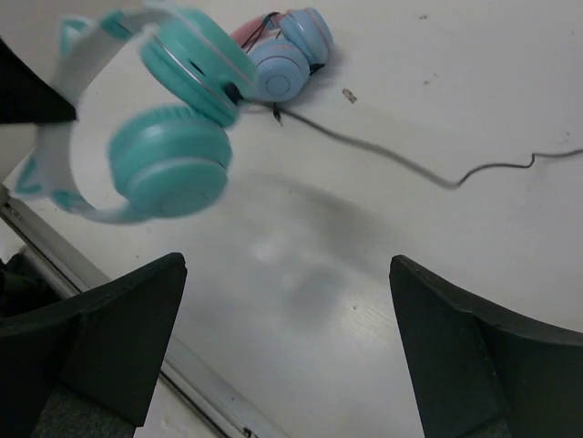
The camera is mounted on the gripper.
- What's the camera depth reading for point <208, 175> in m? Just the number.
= 0.235
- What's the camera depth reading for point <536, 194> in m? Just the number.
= 0.361
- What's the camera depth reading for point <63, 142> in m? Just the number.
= 0.319
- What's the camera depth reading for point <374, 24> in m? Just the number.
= 0.541
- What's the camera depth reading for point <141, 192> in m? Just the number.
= 0.223
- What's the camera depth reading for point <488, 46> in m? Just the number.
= 0.458
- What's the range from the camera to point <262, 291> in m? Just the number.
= 0.409
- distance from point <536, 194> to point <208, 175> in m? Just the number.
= 0.327
